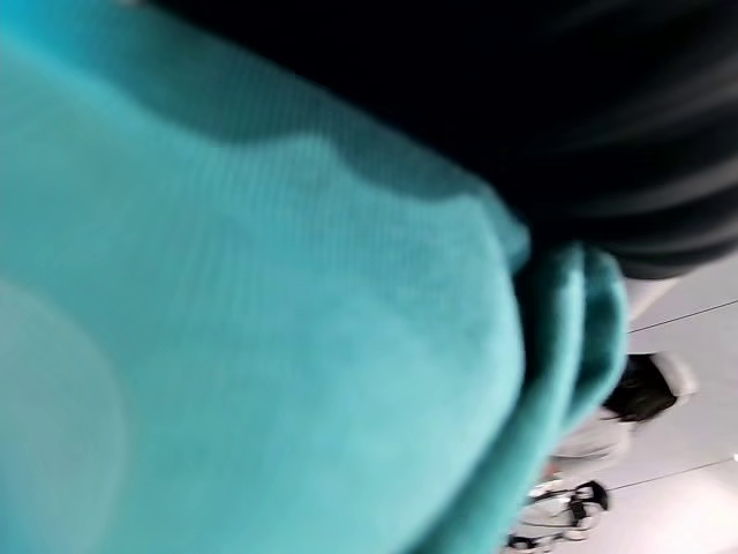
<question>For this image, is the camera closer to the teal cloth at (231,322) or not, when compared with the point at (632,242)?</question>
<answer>Yes</answer>
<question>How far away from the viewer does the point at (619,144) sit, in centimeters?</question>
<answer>6.9 cm</answer>
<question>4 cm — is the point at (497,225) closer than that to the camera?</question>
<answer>No</answer>
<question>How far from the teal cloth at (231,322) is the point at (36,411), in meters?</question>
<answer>0.025 m</answer>
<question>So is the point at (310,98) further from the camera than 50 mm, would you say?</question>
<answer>Yes</answer>
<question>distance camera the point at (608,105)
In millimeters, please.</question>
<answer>64 mm</answer>
